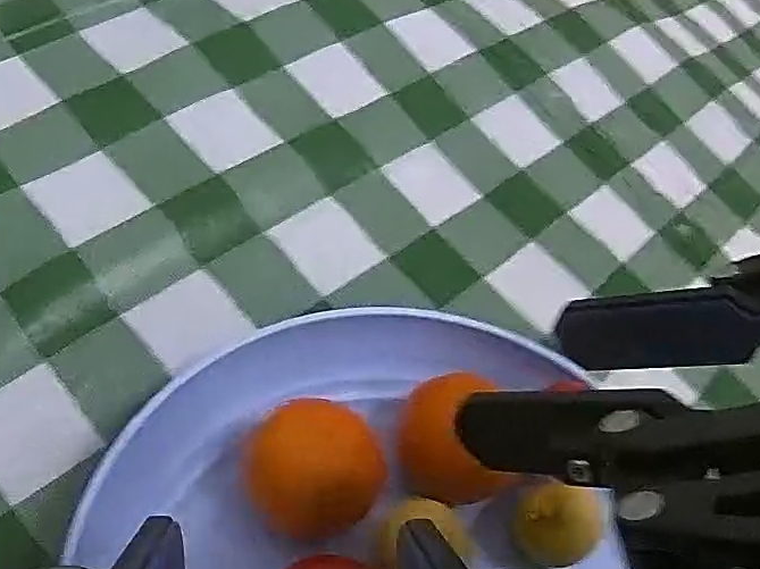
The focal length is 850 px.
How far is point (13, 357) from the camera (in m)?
0.241
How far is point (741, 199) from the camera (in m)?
0.377
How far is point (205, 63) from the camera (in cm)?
32.2
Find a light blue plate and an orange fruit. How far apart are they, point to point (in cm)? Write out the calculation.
Light blue plate: pixel (175, 459), depth ≈ 22.4 cm
Orange fruit: pixel (314, 465), depth ≈ 21.6 cm
Difference across the image ≈ 3.7 cm
Depth difference = 22.4 − 21.6 = 0.8 cm
Total distance = √(difference across the image² + depth difference²) = √(3.7² + 0.8²) = 3.8 cm
